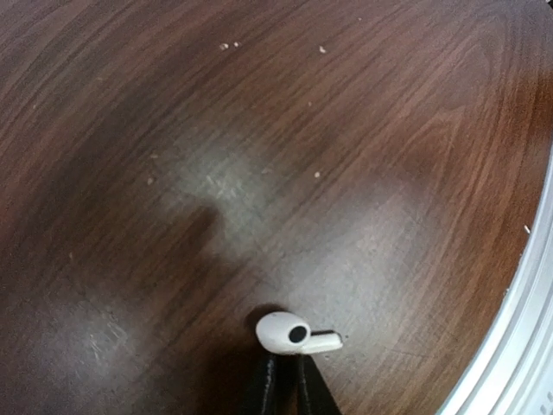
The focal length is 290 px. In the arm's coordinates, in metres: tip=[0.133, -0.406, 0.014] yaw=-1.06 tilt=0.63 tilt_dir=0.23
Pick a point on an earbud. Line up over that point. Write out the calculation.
Earbud: at (282, 333)
Where the gripper would land: (285, 364)
Error right in the image ≈ -0.002 m
Error up in the image ≈ 0.014 m
Image right, in the arm's axes = (cos(yaw), sin(yaw)) = (cos(-1.06), sin(-1.06)) = (0.489, -0.872)
Image up, in the arm's axes = (-sin(yaw), cos(yaw)) = (0.872, 0.489)
Move = error right × image right + error up × image up = -0.002 × (0.489, -0.872) + 0.014 × (0.872, 0.489) = (0.011, 0.009) m
New position = tip + move = (0.133, -0.406) + (0.011, 0.009) = (0.144, -0.397) m
Length of the move = √(0.011² + 0.009²) = 0.014 m
Already lined up (within 0.02 m)? 0.014 < 0.02, so yes
